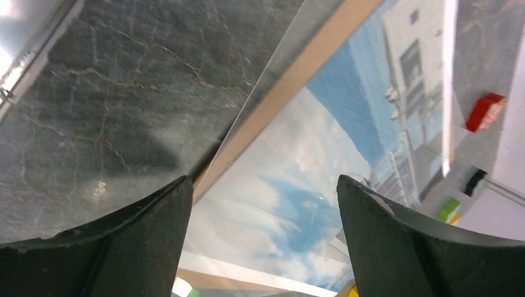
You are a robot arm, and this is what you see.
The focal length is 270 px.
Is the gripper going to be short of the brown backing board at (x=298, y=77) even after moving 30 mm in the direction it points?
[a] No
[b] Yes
b

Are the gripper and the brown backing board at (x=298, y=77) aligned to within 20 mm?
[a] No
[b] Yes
a

